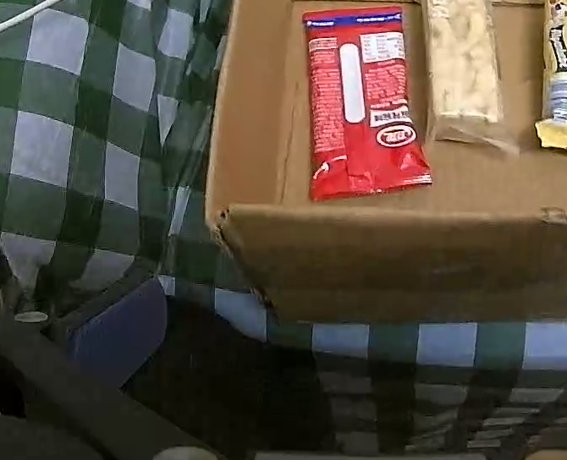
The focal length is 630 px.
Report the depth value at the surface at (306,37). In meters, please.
0.381m.
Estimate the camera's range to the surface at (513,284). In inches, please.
10.9in.
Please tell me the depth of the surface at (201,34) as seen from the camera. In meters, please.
0.411m.
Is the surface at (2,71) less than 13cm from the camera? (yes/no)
No.
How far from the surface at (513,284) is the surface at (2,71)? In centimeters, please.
25.9cm.
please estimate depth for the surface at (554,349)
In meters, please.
0.323m.
